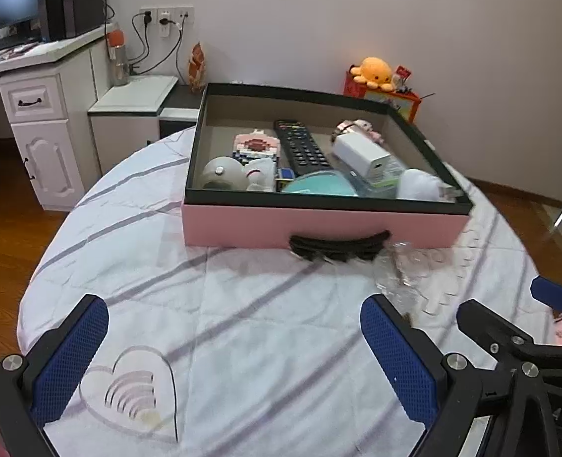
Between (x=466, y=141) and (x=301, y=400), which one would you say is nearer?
(x=301, y=400)

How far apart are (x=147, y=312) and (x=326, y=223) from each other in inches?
6.17

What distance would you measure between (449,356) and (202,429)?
146 millimetres

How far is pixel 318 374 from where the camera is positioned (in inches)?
7.55

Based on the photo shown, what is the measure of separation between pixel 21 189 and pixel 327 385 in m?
1.710

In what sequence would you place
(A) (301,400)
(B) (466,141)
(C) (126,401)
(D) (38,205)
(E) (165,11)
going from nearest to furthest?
(C) (126,401) → (A) (301,400) → (E) (165,11) → (D) (38,205) → (B) (466,141)

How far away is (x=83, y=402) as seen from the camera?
0.141 meters

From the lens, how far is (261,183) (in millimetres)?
248

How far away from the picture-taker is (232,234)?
0.250 meters

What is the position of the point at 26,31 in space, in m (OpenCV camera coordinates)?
(-1.171, -0.942, 0.833)

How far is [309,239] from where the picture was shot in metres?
0.256

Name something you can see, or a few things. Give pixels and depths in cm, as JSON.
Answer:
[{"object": "round worktop", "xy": [269, 378], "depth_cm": 18.4}, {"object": "black remote", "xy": [301, 145], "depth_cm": 36.0}, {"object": "teal case", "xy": [318, 182], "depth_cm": 28.2}]

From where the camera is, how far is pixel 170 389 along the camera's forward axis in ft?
0.538

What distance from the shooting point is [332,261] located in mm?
267

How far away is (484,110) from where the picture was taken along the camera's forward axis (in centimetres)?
148.8

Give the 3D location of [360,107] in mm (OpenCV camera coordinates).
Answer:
(125, -178, 428)

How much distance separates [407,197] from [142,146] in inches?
43.98

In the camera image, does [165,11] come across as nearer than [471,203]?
No
